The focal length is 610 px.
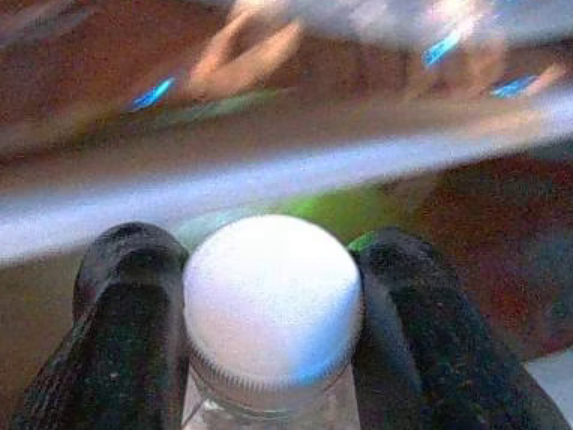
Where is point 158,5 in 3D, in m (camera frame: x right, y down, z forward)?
(-0.023, -0.038, 0.110)

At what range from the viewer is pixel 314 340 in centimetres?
8.3

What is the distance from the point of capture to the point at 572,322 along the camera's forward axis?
36.5cm

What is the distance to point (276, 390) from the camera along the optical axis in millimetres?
81

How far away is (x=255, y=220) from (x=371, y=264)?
0.019 meters

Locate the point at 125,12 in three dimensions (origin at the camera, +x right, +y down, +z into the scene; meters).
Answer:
(-0.029, -0.037, 0.110)

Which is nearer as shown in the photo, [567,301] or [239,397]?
[239,397]

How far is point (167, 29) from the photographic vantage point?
0.109 m

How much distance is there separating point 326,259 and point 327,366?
0.051 ft

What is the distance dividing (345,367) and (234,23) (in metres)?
0.063

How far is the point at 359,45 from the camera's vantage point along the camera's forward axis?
0.114 m

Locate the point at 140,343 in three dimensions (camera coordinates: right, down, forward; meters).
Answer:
(-0.016, 0.014, 0.067)

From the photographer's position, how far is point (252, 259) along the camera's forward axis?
0.090 metres

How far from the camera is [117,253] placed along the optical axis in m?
0.092

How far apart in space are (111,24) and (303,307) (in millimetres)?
63

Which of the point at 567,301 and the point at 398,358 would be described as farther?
the point at 567,301

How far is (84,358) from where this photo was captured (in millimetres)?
64

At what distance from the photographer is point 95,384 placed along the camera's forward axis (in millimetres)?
61
